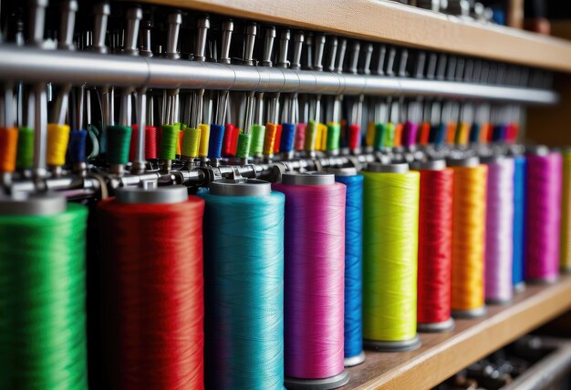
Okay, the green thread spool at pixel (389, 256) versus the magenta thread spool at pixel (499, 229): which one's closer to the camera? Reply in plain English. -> Comparing how far the green thread spool at pixel (389, 256) and the magenta thread spool at pixel (499, 229) are from the camera, the nearer is the green thread spool.
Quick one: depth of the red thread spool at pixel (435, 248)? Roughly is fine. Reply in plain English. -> The red thread spool at pixel (435, 248) sits 1039 millimetres from the camera.
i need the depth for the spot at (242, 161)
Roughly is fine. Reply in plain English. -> From the viewpoint of this photo, the spot at (242, 161) is 922 millimetres away.
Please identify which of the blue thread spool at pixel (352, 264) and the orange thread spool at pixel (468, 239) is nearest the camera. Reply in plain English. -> Of the two, the blue thread spool at pixel (352, 264) and the orange thread spool at pixel (468, 239), the one nearest the camera is the blue thread spool.
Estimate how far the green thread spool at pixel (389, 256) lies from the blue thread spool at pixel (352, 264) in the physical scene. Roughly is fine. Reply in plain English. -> The green thread spool at pixel (389, 256) lies at a distance from the blue thread spool at pixel (352, 264) of about 53 millimetres.
